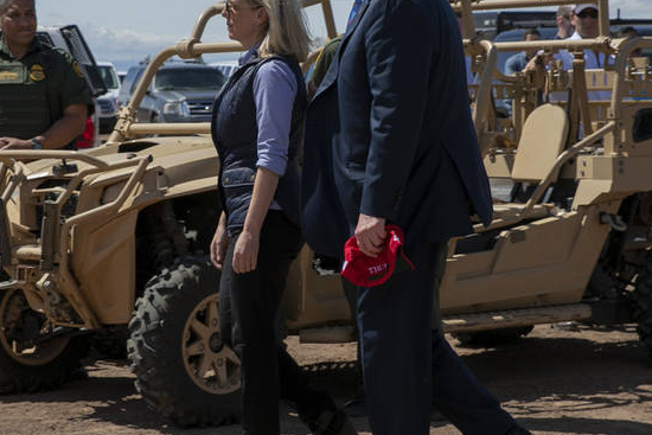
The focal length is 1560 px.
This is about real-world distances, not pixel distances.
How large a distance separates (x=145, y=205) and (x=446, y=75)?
2099mm

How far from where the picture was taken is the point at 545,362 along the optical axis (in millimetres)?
8291

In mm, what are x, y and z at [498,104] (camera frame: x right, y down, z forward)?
(1019, -668, 9356)

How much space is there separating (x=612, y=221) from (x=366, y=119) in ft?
11.1

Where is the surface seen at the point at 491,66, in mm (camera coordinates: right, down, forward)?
(747, -683, 7145)

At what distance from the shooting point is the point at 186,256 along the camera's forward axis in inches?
247

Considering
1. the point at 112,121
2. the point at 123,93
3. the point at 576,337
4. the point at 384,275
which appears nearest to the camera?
the point at 384,275

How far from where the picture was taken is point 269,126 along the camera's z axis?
16.0 feet

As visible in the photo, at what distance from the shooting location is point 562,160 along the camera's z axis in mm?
7737

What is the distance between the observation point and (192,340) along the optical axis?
20.6 feet

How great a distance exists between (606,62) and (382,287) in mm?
4193

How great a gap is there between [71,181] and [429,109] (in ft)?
7.30

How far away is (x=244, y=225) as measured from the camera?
193 inches

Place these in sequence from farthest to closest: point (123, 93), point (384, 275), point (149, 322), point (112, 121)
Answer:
1. point (123, 93)
2. point (112, 121)
3. point (149, 322)
4. point (384, 275)

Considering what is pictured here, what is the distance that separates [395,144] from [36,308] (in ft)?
8.45

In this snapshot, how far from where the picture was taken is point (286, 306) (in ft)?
22.0

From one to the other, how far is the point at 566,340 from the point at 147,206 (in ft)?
10.9

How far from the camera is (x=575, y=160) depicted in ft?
25.7

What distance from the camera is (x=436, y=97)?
179 inches

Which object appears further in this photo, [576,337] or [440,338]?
[576,337]

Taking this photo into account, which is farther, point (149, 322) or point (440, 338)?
point (149, 322)

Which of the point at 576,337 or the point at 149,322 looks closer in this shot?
the point at 149,322

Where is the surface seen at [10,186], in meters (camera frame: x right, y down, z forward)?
(-1.34, -0.13, 6.59)
